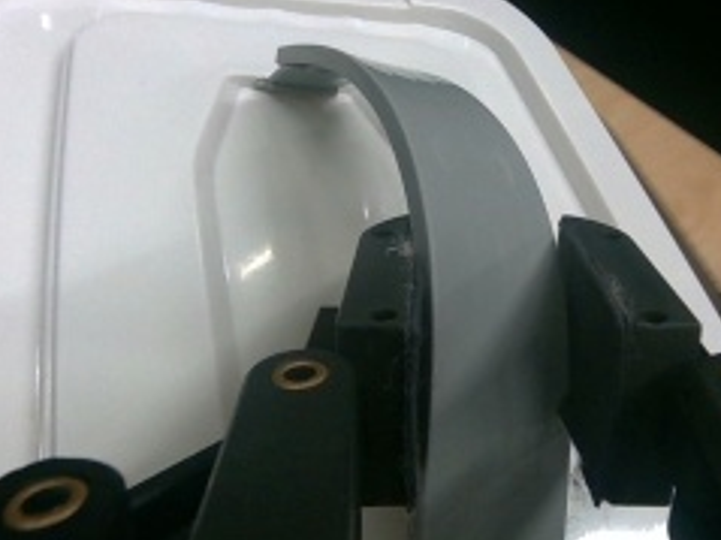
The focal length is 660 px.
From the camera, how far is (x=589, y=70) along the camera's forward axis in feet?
1.809

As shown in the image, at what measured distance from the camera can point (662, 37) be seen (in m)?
0.645

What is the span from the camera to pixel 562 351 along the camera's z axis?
0.295 feet

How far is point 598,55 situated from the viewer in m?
0.696

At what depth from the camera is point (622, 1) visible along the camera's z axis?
0.652m

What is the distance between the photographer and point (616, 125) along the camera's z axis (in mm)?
500
